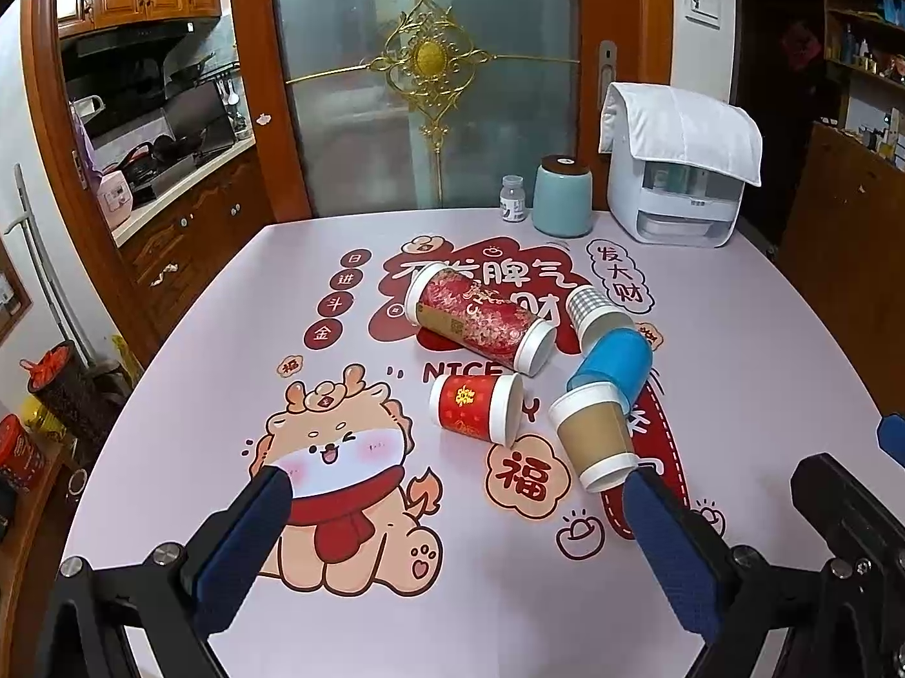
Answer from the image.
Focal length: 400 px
**Suppose a cable pulls the blue cup @ 618,359 and the teal canister toward the lens at the same speed. Does the teal canister arrive first?
A: no
B: yes**
A

**Suppose the image is rotated 180 degrees. Which of the blue cup @ 618,359 or the teal canister would end up nearer the top edge?
A: the teal canister
B: the blue cup**
B

**In a Ken Burns effect going from the long red patterned cup @ 447,303 to the blue cup @ 618,359, does the view drift right or left?
A: left
B: right**
B

